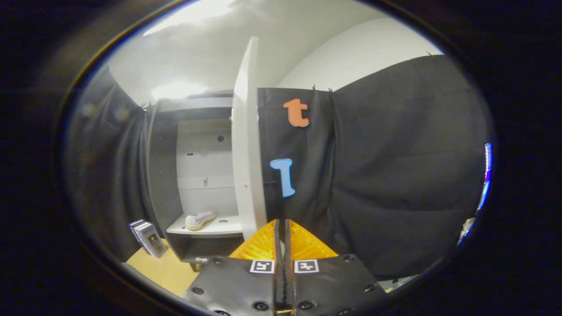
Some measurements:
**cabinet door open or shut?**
The cabinet door is open.

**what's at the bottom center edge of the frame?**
That's the gripper, with yellow-orange fingers and black-and-white markers.

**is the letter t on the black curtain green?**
no, it's orange-red

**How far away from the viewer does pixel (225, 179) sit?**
approximately 69.7 cm

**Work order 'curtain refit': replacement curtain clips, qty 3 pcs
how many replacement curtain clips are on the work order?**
3 pcs

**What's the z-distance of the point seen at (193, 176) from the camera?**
approximately 63.8 cm

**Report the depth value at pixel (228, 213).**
approximately 65.6 cm

